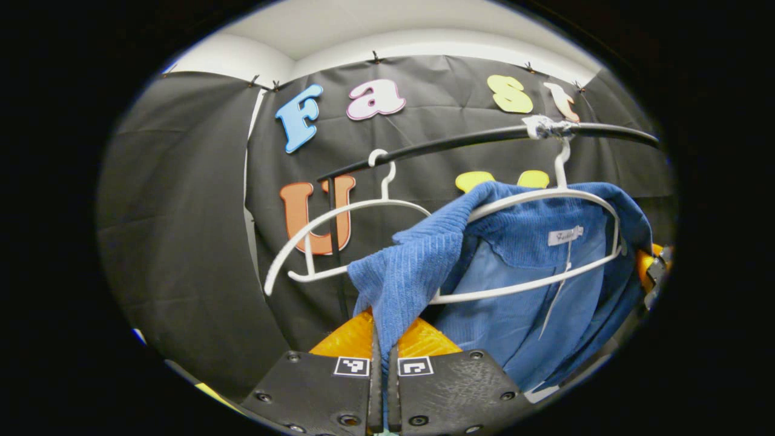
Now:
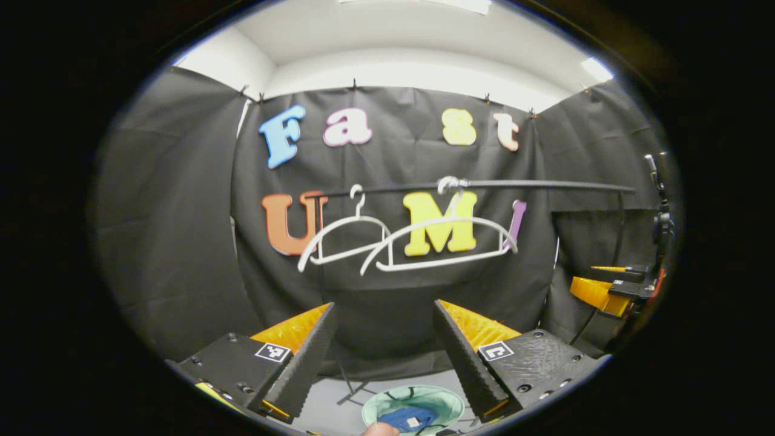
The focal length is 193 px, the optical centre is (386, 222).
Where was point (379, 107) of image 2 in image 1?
[409, 76]
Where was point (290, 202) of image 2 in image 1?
[312, 190]
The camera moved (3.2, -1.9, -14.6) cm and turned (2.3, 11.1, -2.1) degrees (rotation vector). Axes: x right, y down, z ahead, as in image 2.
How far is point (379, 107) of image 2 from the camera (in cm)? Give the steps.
Match in image 1: (409, 76)
Lens distortion: too large to triangulate
Depth ~ 68.8 cm
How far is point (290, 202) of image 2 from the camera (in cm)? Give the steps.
Match in image 1: (312, 190)
Lens distortion: too large to triangulate
Depth ~ 66.7 cm
